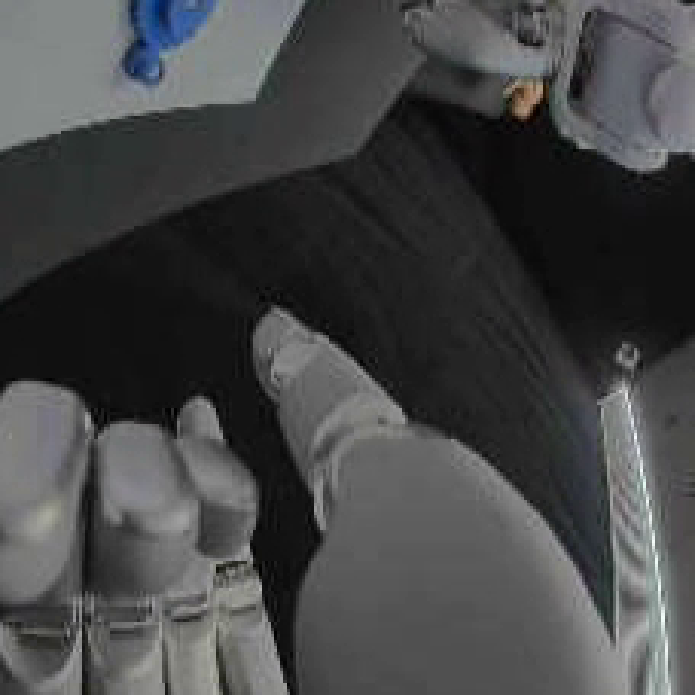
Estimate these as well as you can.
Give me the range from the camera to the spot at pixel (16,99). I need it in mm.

161mm from the camera.

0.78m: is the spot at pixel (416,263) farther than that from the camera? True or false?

true

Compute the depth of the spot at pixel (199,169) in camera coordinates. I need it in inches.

I'd estimate 15.4in.

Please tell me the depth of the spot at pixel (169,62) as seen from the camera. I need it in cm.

Approximately 25.0cm.

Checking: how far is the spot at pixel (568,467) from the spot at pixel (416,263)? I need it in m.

Estimated: 0.982m.

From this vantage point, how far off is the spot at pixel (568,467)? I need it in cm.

Depth: 167.1cm.

